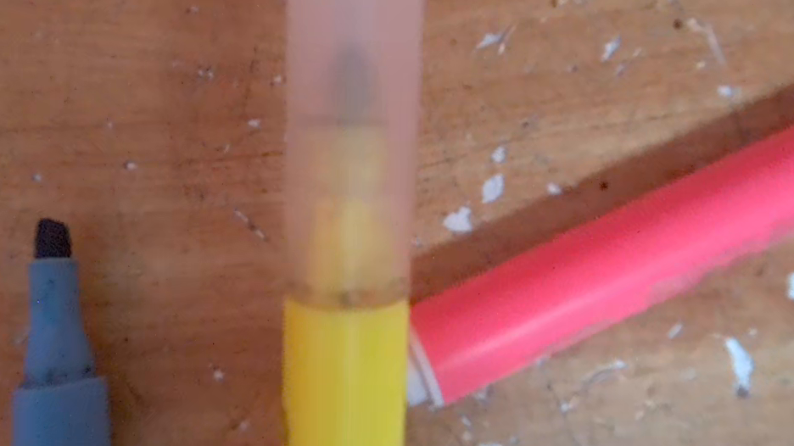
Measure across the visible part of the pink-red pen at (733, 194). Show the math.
Physical span ≈ 1.5 cm
Edges: (717, 162), (760, 250)
Span in pixels = √((760 − 717)² + (250 − 162)²) = 98 px
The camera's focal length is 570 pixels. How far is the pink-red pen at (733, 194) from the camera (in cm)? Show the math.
Depth = focal length × physical span / span in pixels = 570 × 1.5 / 98 = 8.7 cm
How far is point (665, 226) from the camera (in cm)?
9.1
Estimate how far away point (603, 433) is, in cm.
9.9
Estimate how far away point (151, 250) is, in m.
0.11
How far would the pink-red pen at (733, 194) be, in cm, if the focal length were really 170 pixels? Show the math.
Depth = focal length × physical span / span in pixels = 170 × 1.5 / 98 = 2.6 cm
